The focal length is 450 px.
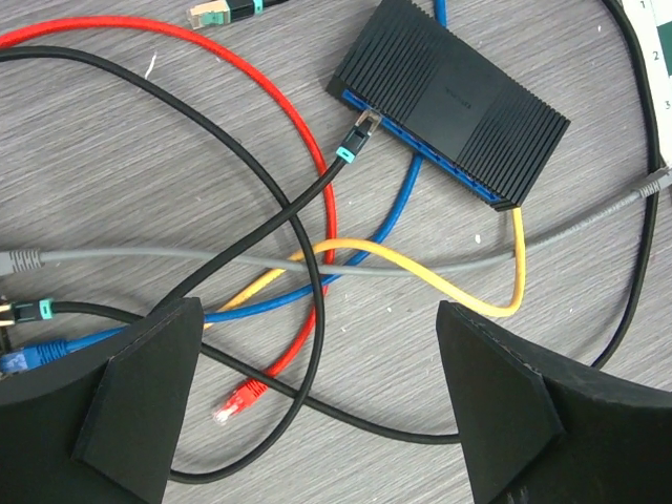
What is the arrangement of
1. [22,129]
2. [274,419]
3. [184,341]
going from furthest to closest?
[274,419] > [22,129] > [184,341]

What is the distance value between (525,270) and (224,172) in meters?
0.224

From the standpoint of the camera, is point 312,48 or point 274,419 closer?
point 312,48

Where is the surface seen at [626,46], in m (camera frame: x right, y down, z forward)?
(0.211, -0.149, 0.331)

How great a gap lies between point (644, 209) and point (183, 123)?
1.119 ft

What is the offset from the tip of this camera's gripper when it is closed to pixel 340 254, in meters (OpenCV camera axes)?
(0.009, -0.017, 0.155)

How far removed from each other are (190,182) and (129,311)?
0.294 ft

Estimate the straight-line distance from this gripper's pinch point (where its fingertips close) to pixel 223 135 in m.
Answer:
0.149

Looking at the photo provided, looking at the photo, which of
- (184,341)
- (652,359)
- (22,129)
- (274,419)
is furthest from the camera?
(652,359)

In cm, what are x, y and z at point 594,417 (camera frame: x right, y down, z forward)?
(3.6, 2.3, 6.4)

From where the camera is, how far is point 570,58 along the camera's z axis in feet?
1.061

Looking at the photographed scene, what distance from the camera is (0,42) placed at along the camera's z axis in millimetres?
245

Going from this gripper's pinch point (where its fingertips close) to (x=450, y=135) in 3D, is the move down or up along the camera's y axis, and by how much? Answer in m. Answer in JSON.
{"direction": "up", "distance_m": 0.088}

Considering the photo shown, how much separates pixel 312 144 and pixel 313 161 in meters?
0.012

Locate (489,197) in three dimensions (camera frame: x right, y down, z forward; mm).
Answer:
(99, -35, 294)

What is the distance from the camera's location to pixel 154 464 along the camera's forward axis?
0.108 metres

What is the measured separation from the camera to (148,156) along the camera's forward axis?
0.895ft

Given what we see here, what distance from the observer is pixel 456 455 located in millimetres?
340

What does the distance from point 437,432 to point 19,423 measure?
1.042 feet

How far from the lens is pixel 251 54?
27.9cm

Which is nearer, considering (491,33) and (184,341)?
(184,341)

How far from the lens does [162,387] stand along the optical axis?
0.113 meters

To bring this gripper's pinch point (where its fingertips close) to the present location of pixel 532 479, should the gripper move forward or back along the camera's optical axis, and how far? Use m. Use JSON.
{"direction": "back", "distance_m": 0.066}

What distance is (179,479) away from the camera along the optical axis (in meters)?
0.284

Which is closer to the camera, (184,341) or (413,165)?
(184,341)

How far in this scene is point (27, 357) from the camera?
0.840 feet
